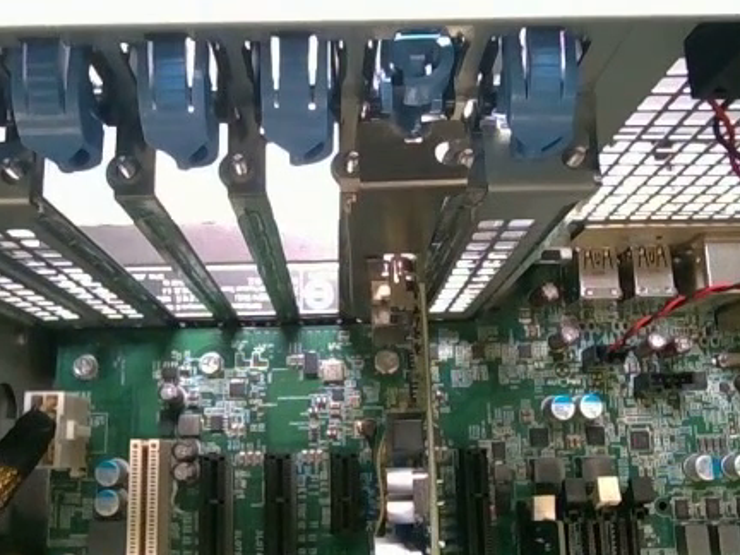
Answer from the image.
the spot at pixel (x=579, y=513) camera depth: 20 centimeters.
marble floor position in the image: No marble floor in this image.
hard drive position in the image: No hard drive visible.
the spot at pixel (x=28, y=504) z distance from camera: 20 centimeters.
